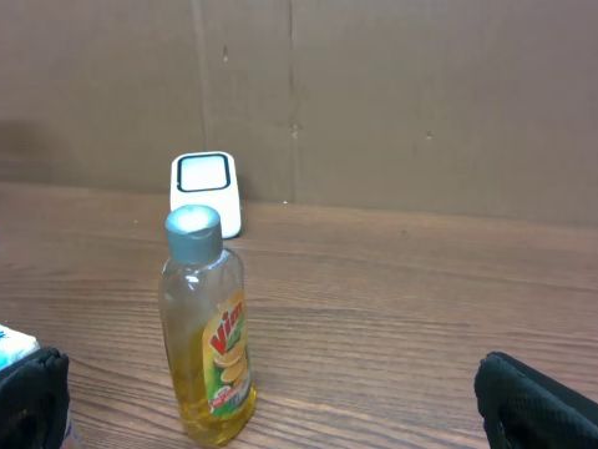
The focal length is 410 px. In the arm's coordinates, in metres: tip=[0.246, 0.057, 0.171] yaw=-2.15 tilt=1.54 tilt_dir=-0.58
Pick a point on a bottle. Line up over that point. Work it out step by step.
Bottle: at (203, 307)
Spot straight below the gripper: below the picture
Offset right in the picture ≈ -0.050 m
Offset up in the picture ≈ 0.118 m
Picture right, in the arm's axes = (cos(yaw), sin(yaw)) = (cos(-2.15), sin(-2.15)) = (-0.547, -0.837)
Picture up, in the arm's axes = (-sin(yaw), cos(yaw)) = (0.837, -0.547)
Move = offset right × picture right + offset up × picture up = -0.050 × (-0.547, -0.837) + 0.118 × (0.837, -0.547) = (0.126, -0.023) m
New position = tip + move = (0.246, 0.057) + (0.126, -0.023) = (0.372, 0.034) m
Distance to move = √(0.126² + (-0.023)²) = 0.128 m
Lined up to begin with (within 0.02 m)? 0.128 ≥ 0.02, so no
